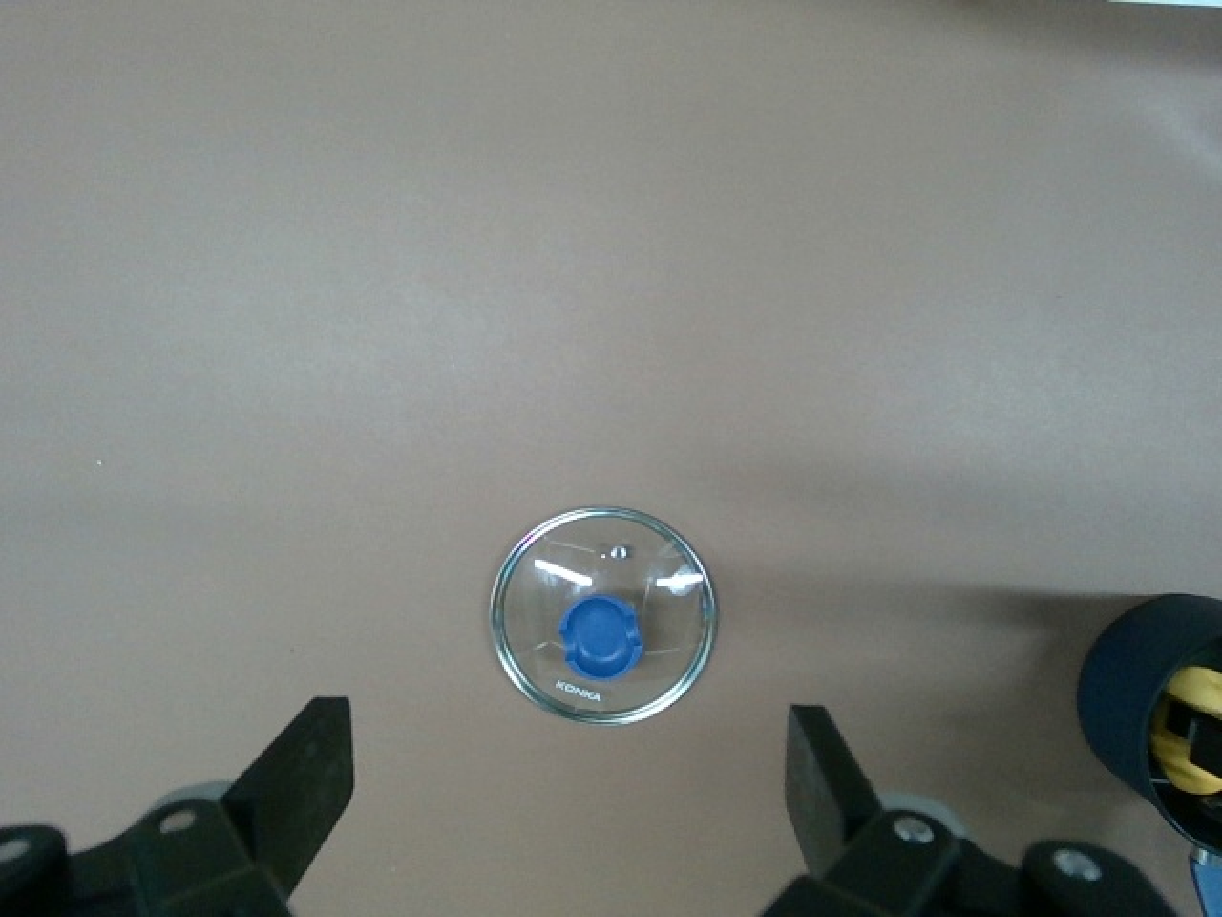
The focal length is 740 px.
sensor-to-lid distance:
52.4 cm
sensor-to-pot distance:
50.8 cm
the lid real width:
17.4 cm
